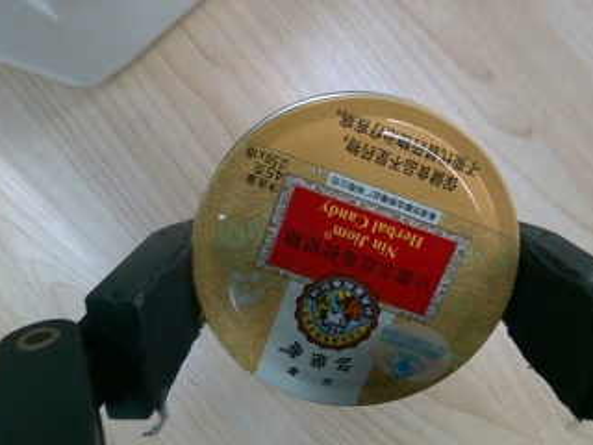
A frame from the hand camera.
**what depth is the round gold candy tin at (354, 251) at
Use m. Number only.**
0.080

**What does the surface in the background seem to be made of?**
It seems to be made of light wood or a wood-look material.

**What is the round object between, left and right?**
Two black gripper fingers

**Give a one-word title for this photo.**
Grasp

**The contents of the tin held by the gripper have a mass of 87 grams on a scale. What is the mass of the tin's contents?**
The tin's contents have a mass of 87 grams.

